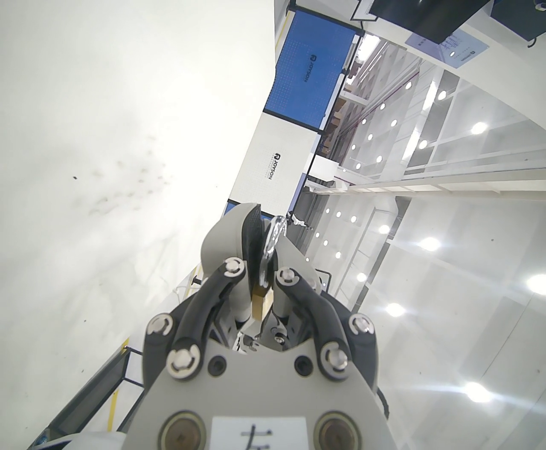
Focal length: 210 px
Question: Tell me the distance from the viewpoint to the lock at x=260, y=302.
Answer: approximately 12 cm

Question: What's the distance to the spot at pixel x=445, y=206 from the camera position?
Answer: approximately 426 cm

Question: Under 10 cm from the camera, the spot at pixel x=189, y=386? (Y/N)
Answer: Y

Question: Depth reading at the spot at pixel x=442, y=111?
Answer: approximately 439 cm

